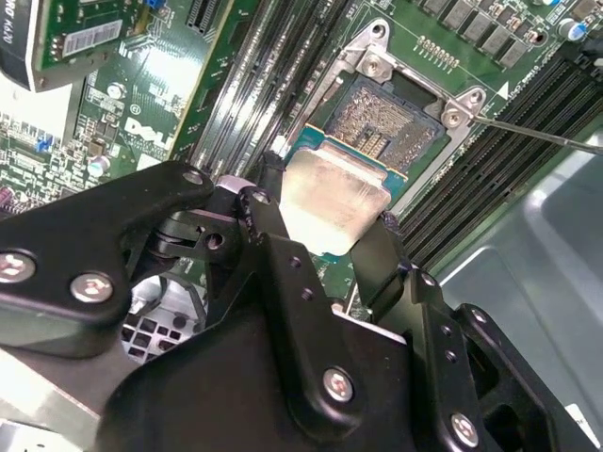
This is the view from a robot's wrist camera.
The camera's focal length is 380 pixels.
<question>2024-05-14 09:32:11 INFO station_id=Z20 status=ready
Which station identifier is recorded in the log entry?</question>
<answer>The recorded station identifier is Z20.</answer>
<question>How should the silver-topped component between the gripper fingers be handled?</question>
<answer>It should be held gently by its edges, without touching the contacts on its underside.</answer>
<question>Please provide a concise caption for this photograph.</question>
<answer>A black robotic gripper holds a processor beside an open socket on a green motherboard.</answer>
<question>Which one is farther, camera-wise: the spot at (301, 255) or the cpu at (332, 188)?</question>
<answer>the cpu at (332, 188)</answer>
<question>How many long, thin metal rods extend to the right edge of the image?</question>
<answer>One rod.</answer>
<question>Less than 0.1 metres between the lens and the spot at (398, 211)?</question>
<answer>no</answer>
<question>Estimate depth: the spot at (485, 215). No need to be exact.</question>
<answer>0.21 metres</answer>
